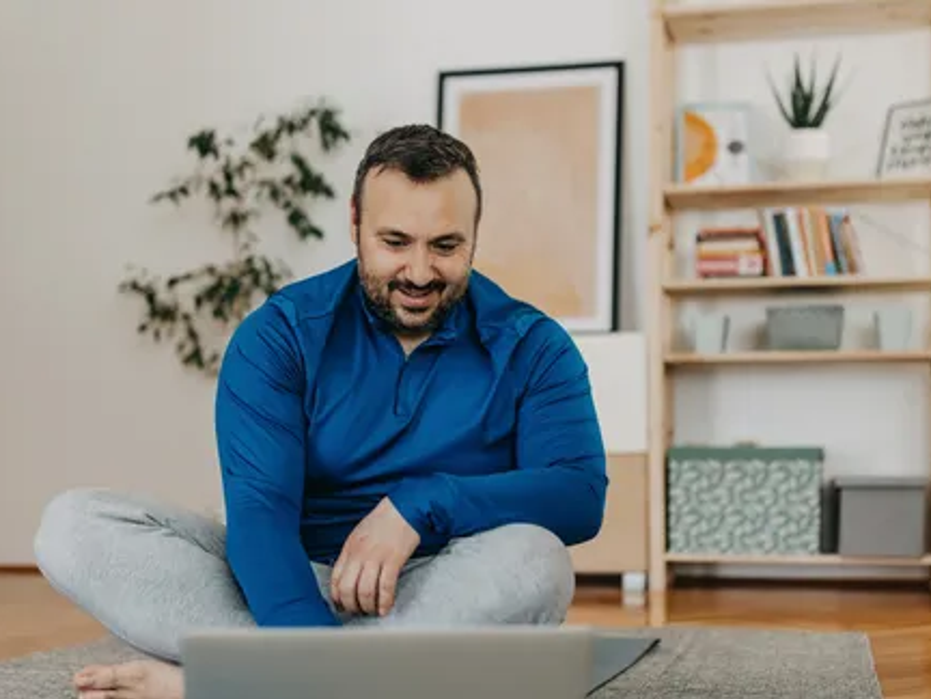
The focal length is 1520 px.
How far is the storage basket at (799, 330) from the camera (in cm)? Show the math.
Endpoints: (765, 326), (843, 326)
True size ≈ 22.6 cm
Apparent size = 843 − 765 = 78 px
Distance from the camera = focal length × true size / apparent size = 1520 × 22.6 / 78 = 440.4 cm
